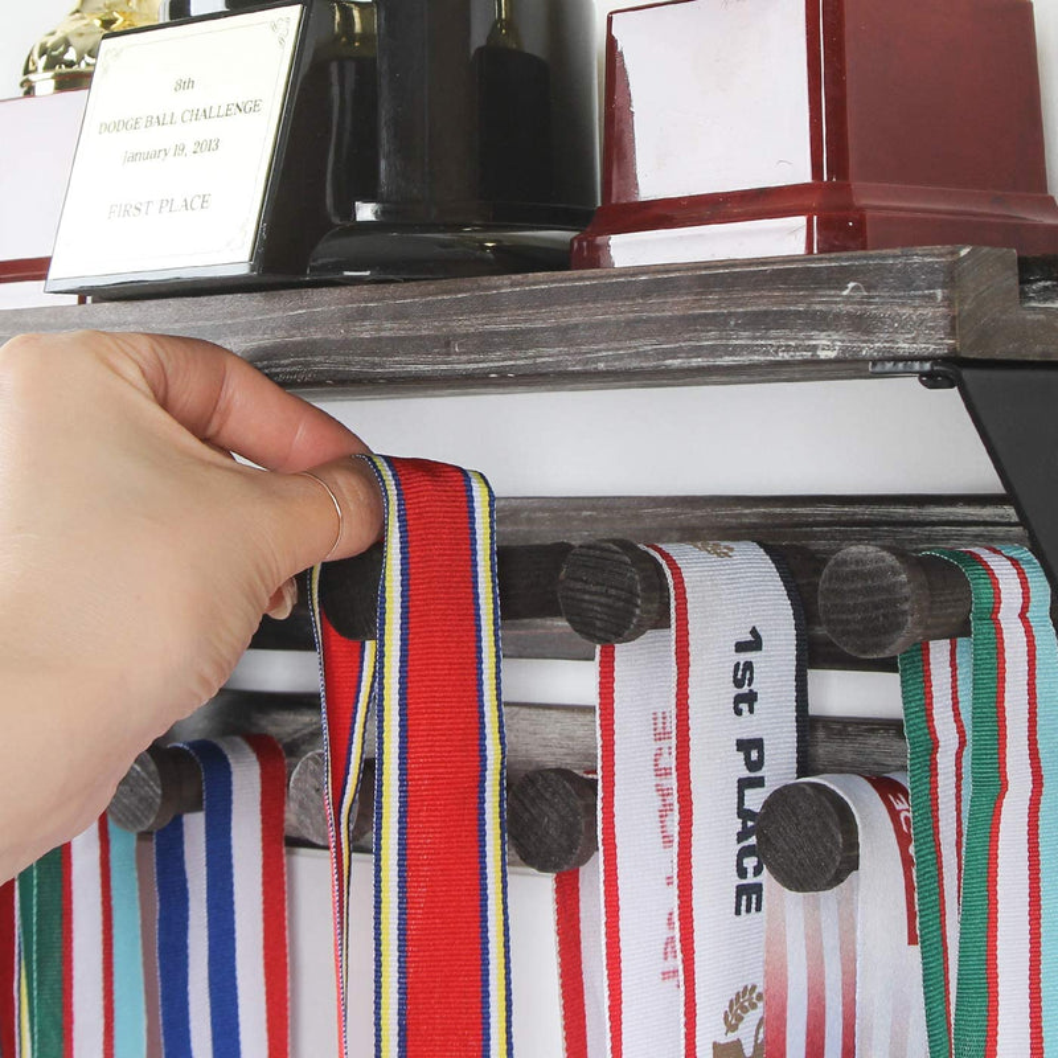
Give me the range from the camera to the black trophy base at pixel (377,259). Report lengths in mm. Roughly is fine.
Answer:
It's 590 mm away.
